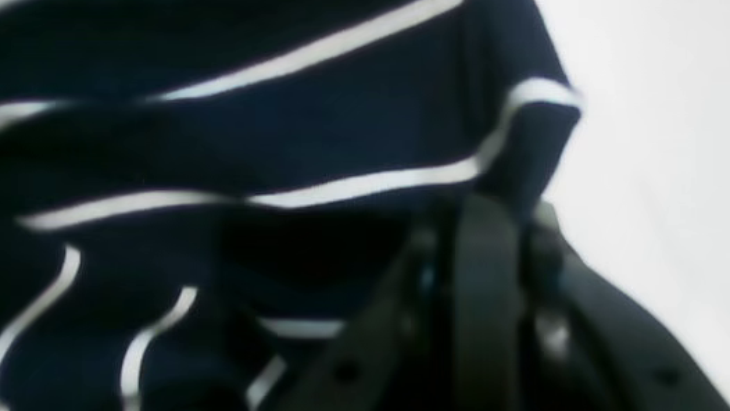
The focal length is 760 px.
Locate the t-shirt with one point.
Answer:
(27,233)

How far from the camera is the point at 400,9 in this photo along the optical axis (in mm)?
155

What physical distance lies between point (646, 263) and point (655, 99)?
0.130 ft

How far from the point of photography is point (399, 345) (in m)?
0.087

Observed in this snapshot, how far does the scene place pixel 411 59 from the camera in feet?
0.504

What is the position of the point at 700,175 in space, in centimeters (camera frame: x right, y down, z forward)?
(8.3, -0.8, 18.0)

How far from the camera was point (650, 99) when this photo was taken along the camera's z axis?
18.0 centimetres

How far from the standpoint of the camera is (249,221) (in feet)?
0.506

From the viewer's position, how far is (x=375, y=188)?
0.150 metres

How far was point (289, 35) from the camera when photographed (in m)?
0.157

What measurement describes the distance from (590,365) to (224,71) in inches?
3.93

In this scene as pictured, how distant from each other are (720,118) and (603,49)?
0.112 ft

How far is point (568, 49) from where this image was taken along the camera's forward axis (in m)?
0.180

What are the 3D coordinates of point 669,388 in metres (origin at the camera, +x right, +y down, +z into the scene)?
(0.032, 0.019, 0.073)

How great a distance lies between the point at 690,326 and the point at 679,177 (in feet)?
0.125
